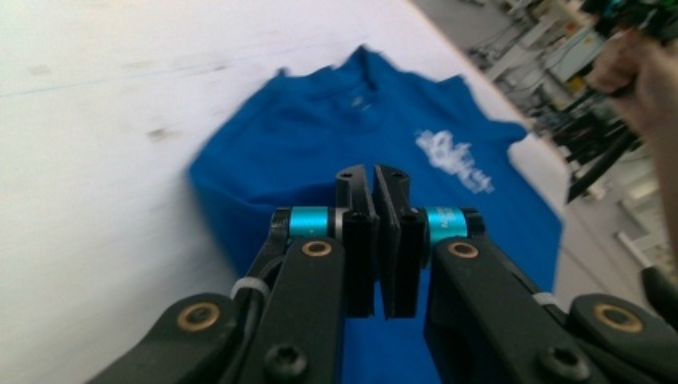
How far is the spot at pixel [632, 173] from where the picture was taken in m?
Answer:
3.21 m
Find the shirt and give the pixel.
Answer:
[336, 144]
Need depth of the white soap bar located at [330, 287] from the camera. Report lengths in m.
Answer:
I can't tell, because I don't see any white soap bar.
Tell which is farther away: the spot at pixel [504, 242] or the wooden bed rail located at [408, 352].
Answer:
I don't see any wooden bed rail in this image.
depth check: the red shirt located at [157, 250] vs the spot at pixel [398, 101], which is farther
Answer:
I'd need a view that shows the red shirt, and this one doesn't.
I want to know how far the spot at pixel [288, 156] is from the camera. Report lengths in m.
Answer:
0.21 m
